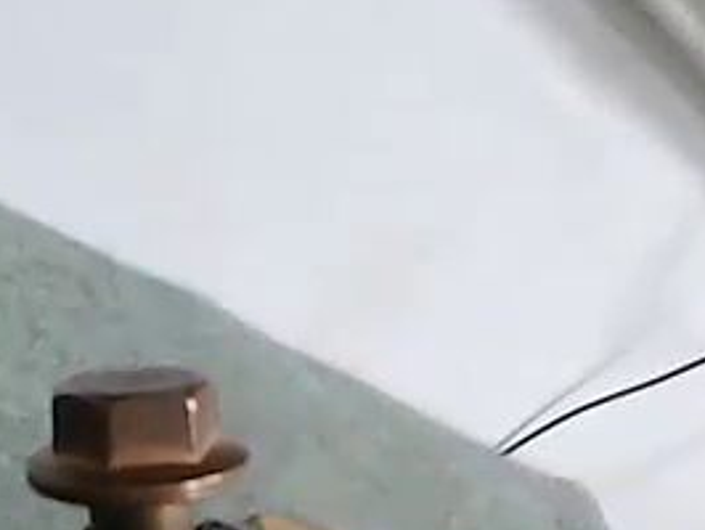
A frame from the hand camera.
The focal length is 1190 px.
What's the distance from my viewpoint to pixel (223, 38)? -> Approx. 49.8 centimetres.
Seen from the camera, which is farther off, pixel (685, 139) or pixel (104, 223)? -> Pixel (685, 139).
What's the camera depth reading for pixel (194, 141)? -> Approx. 52.3 centimetres.
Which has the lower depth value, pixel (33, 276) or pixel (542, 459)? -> Pixel (33, 276).
